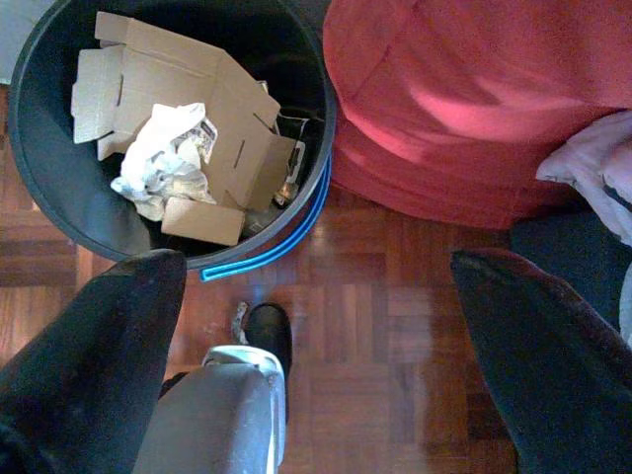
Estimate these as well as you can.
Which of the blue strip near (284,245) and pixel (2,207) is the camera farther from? pixel (2,207)
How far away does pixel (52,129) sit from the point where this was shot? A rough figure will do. around 40 cm
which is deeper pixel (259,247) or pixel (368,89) pixel (259,247)
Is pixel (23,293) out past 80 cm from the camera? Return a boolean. false
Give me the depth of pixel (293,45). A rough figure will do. around 40 cm
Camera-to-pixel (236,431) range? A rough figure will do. around 17 cm
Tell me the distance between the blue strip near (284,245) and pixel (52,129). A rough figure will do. around 26 cm
